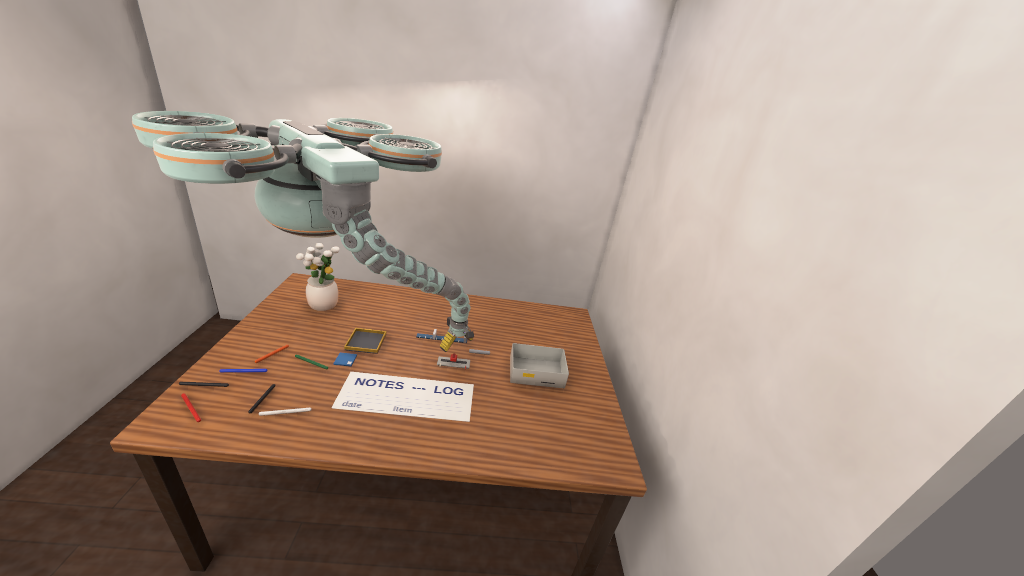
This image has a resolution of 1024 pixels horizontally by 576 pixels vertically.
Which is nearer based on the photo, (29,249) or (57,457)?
(29,249)

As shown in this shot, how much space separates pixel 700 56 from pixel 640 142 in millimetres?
569

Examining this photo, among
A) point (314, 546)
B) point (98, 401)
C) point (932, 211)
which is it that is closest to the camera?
point (932, 211)

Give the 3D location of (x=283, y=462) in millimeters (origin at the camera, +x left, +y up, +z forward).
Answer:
(661, -505, 1120)

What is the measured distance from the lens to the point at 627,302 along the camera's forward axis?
6.580ft

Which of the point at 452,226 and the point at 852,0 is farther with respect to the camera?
the point at 452,226

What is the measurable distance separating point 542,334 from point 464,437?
699 millimetres

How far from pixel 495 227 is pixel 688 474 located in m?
1.655

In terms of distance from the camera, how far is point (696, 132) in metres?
1.514

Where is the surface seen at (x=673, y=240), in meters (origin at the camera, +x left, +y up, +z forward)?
(-0.664, 0.195, 1.591)

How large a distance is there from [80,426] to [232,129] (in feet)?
6.067

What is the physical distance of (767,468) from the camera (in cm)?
95.8

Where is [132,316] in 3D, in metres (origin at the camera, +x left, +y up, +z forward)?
(2.057, -0.154, 2.099)

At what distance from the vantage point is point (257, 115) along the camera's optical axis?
209.5 centimetres

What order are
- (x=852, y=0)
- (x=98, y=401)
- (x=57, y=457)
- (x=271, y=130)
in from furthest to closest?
1. (x=98, y=401)
2. (x=57, y=457)
3. (x=271, y=130)
4. (x=852, y=0)

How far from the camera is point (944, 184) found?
656 millimetres

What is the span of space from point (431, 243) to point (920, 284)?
218.4cm

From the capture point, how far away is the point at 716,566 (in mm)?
1096

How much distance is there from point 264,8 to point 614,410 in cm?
243.7

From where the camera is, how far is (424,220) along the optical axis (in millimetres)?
2388

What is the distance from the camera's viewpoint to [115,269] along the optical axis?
1.969 m

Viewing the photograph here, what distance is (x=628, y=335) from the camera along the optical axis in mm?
1938

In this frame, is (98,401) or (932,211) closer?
(932,211)
